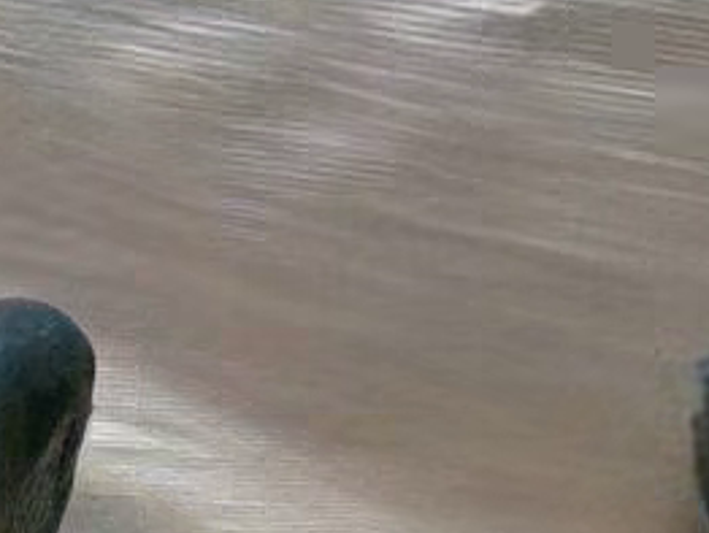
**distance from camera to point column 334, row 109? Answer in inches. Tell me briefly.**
Looks like 6.1 inches.

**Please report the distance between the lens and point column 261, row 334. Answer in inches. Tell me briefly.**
Maybe 7.4 inches.

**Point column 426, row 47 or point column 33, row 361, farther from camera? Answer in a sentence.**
The farther one is point column 426, row 47.

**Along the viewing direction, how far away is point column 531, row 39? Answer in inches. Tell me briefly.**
5.7 inches or so.

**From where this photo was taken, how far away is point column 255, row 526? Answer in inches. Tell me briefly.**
8.6 inches or so.

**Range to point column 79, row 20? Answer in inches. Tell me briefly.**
Maybe 6.0 inches.

